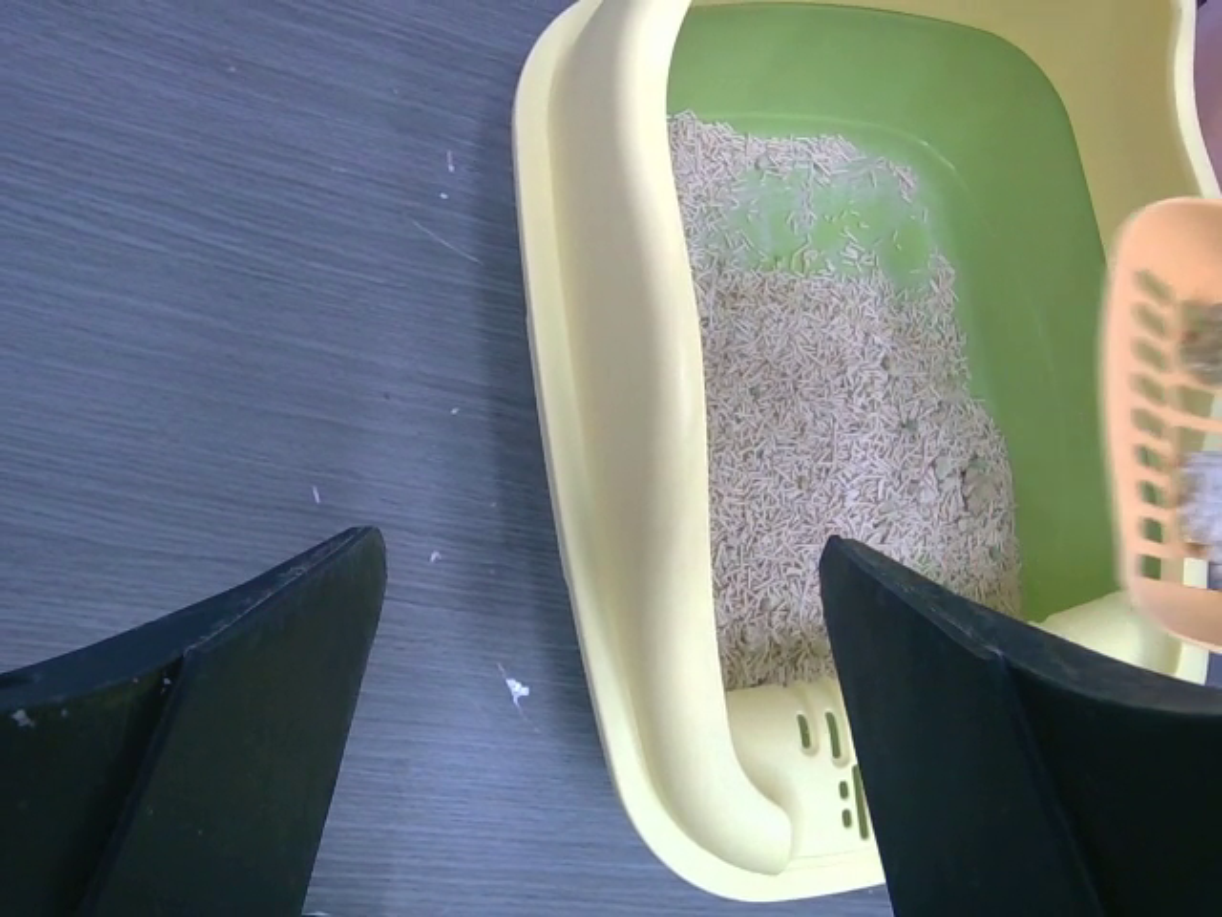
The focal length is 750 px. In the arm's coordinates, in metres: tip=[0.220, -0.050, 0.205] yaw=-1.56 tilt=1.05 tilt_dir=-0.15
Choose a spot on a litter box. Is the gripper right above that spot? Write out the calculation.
Litter box: at (1041, 115)
Spot straight below the gripper: (486, 560)
Offset right in the picture ≈ 0.232 m
Offset up in the picture ≈ 0.203 m
Picture right, in the arm's axes = (cos(yaw), sin(yaw)) = (cos(-1.56), sin(-1.56)) = (0.011, -1.000)
Picture up, in the arm's axes = (-sin(yaw), cos(yaw)) = (1.000, 0.011)
Move = offset right · picture right + offset up · picture up = 0.232 · (0.011, -1.000) + 0.203 · (1.000, 0.011) = (0.206, -0.230) m
Goal = tip + move = (0.220, -0.050) + (0.206, -0.230) = (0.426, -0.280) m
Length of the move = √(0.206² + (-0.230)²) = 0.309 m
Lined up (within 0.02 m)? 0.309 ≥ 0.02, so no
